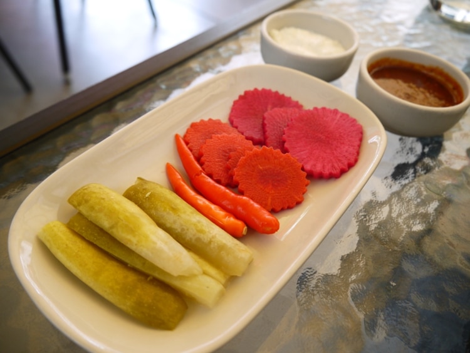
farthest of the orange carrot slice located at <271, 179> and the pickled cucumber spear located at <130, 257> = The orange carrot slice
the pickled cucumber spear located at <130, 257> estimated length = 86 mm
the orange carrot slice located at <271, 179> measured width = 44 mm
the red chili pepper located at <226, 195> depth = 304 mm
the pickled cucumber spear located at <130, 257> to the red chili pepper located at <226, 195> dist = 69 mm
